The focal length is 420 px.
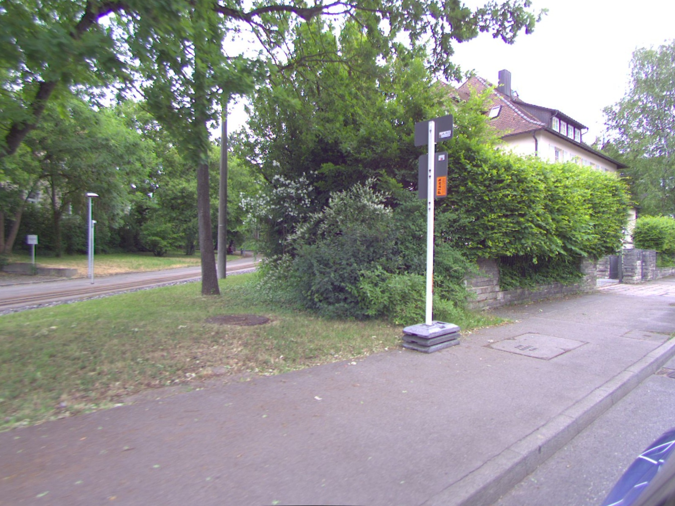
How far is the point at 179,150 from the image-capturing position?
4035mm

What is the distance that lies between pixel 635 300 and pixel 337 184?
807cm

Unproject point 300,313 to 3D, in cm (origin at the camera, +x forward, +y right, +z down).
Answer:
(777, -70, 108)

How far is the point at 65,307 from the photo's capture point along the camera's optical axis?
8.01m

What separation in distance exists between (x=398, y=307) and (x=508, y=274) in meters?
4.08

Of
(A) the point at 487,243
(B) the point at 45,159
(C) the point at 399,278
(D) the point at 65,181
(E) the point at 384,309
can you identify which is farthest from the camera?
(D) the point at 65,181

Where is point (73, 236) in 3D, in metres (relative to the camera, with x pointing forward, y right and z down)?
(27.72, -18.04, -1.10)

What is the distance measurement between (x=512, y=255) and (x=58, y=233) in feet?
85.2

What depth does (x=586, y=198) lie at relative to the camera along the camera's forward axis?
11476 mm

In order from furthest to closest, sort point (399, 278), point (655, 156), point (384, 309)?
1. point (655, 156)
2. point (384, 309)
3. point (399, 278)

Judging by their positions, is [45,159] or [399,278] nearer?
[399,278]

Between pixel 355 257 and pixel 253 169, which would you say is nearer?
pixel 355 257

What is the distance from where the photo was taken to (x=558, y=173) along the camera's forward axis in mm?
9989

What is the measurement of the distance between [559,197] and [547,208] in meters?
0.48

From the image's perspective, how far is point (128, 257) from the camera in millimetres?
28233

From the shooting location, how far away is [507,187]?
28.4 feet

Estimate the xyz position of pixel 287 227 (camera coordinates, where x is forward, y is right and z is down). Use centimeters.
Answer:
(1270, -152, -75)

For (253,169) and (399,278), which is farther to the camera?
(253,169)

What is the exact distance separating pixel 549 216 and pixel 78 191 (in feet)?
88.0

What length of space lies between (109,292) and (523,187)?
1089cm

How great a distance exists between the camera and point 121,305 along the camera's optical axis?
27.6ft

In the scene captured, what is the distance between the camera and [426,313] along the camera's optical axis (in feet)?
23.3

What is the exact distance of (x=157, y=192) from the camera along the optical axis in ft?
105
